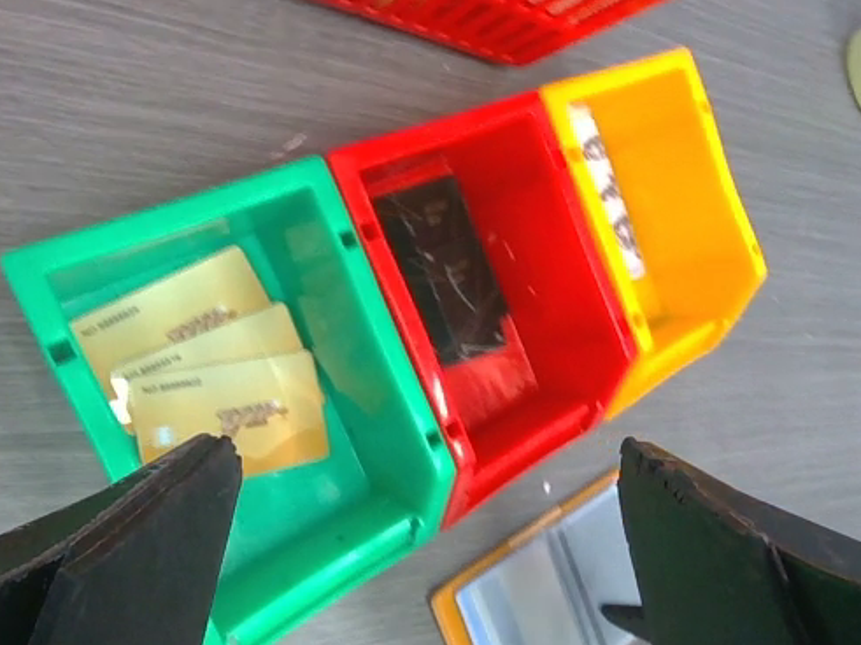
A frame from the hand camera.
If the gripper's fingertips can travel only 17in, is the small green plastic bin near (321, 526) within reach?
Answer: Yes.
Should the robot shift its gripper right or left to close the space between the gripper and the pale yellow credit card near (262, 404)?
Answer: Left.
In this photo, which way must the small green plastic bin near (321, 526) travel vertically to reach the pale yellow credit card: up or down?
Answer: Up.
Relative to the gripper, is the red bin near (512, 404) positioned on the left or the right in this image?
Answer: Right.
Picture-wise, does getting the red bin near (512, 404) to the small green plastic bin near (321, 526) require moving it down or up?
Answer: Down.
If the camera-carrying gripper advances 2.4in, do the fingertips stop short of the point even with the pale yellow credit card?
Answer: Yes.
